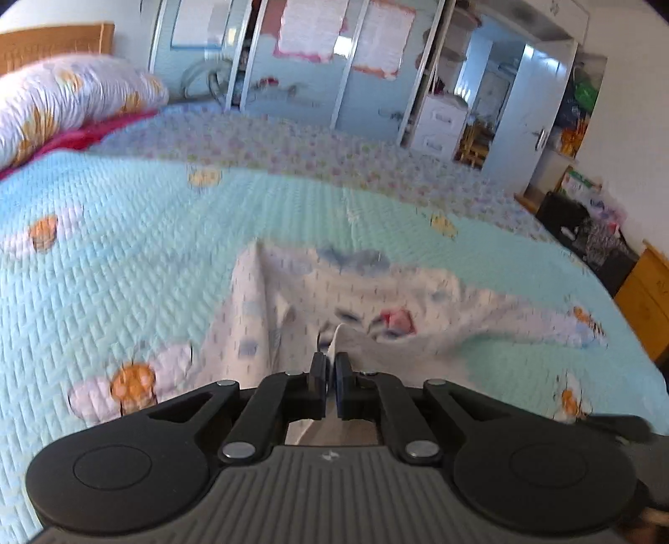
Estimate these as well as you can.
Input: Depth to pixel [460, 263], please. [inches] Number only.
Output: 23.3
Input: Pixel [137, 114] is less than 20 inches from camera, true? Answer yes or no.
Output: no
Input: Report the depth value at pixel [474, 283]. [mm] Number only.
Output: 544
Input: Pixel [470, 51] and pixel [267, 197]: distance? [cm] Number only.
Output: 271.7
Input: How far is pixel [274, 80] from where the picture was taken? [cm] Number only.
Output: 181.4
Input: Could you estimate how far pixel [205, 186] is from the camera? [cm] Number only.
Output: 60.3
